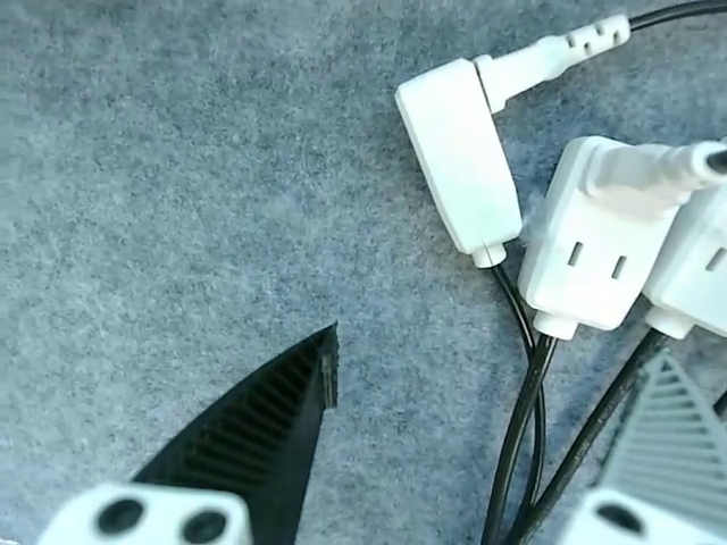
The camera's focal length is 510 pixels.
<question>Find the true width of the boxy white socket block @ 443,102.</question>
<answer>roughly 2 centimetres</answer>
<question>What would the boxy white socket block @ 443,102 measure tip to tip?</question>
<answer>roughly 6 centimetres</answer>
